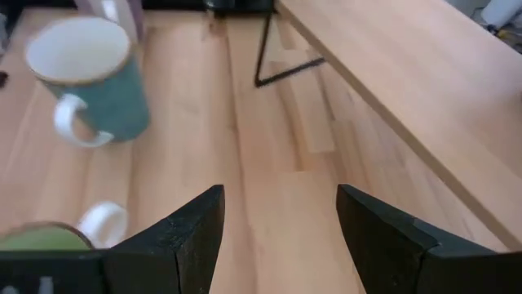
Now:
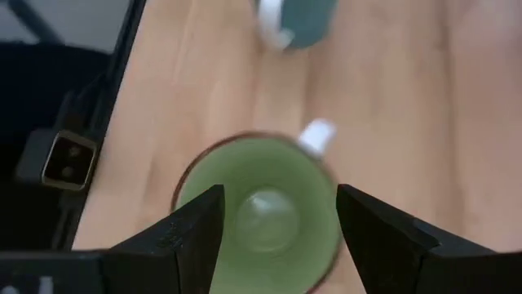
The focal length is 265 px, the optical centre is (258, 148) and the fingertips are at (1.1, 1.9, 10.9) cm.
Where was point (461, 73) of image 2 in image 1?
[246, 144]
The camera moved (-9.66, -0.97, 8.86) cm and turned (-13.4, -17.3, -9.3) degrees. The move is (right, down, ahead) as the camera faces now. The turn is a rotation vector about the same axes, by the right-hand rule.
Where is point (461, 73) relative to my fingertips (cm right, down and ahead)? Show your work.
Same point in image 1: (246, 144)
Lens distortion: small
Corrected for the turn = (246, 144) rotated by (13.4, 17.3, 9.3) degrees = (335, 84)
Disparity in x = 335 - 461 = -126 px
Pixels from centre = 335 - 258 = 77 px
Depth = (focal length * move right - pixels from centre * move ahead) / disparity = (265 * (-9.66) - 77 * 8.86) / (-126) = (-2559.9 - 682.22) / (-126) = -3242.12 / (-126) = 25.7 cm
Right of the camera: about 19.9 cm
Down from the camera: about -7.3 cm
From the fingertips = (right, down, depth) - fingertips = (19.9, -7.3, 25.7) - (1.1, 1.9, 10.9) = (18.8, -9.2, 14.8) cm
Would the fingertips close on that exact spot? no
